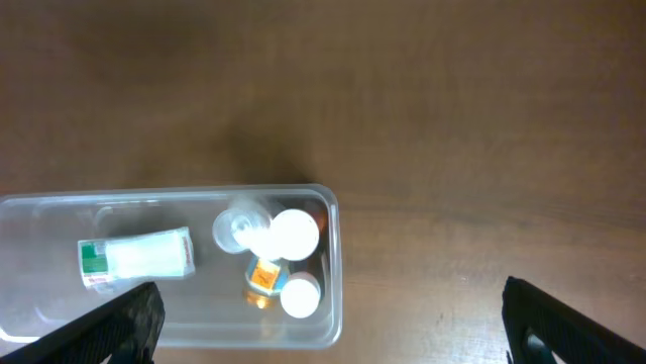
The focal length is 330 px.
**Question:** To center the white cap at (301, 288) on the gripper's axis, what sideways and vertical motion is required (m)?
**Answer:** left 0.015 meters, down 0.108 meters

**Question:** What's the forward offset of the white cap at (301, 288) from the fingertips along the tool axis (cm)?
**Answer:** 12.3 centimeters

